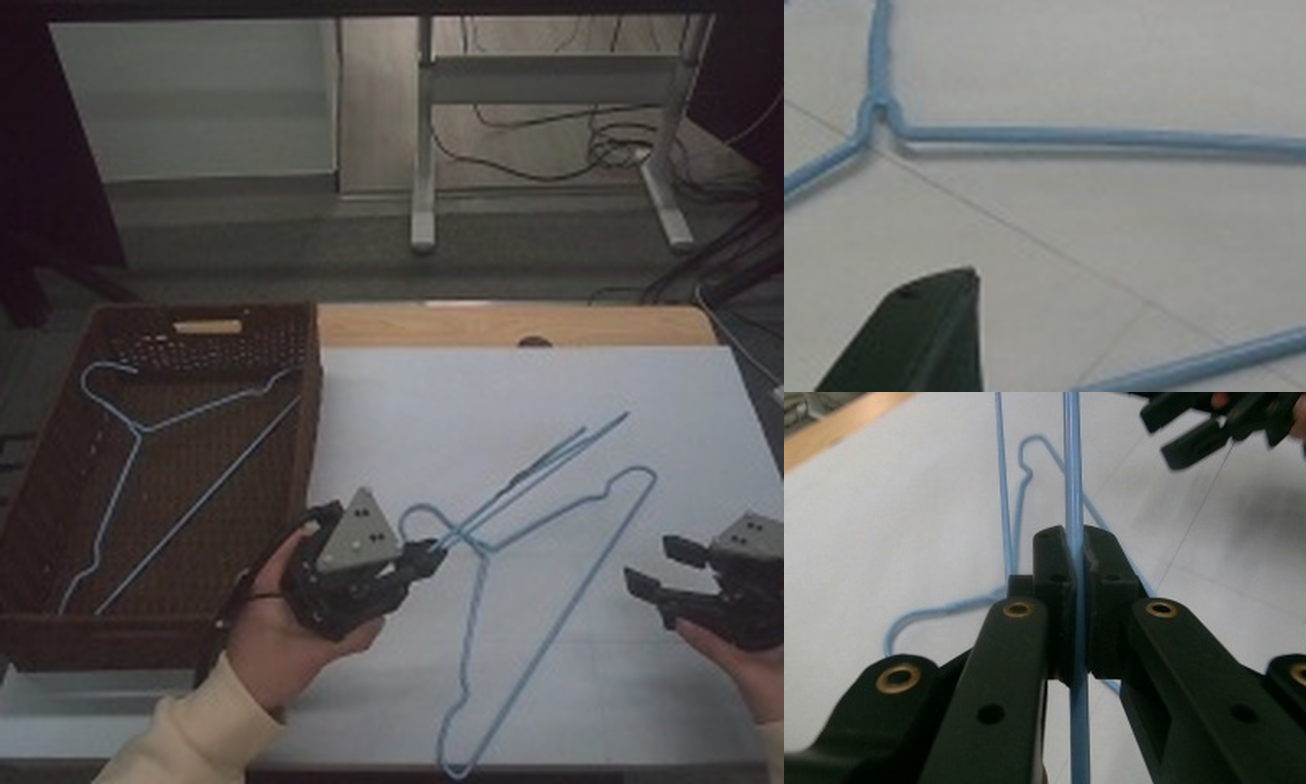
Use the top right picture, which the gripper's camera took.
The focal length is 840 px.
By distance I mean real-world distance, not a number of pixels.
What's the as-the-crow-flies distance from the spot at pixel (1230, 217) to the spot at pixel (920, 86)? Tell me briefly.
Close to 0.108m.

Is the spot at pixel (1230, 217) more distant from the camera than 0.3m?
No

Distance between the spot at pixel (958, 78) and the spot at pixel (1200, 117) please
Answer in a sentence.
The distance is about 0.076m.

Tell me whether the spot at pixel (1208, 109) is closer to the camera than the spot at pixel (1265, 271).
No

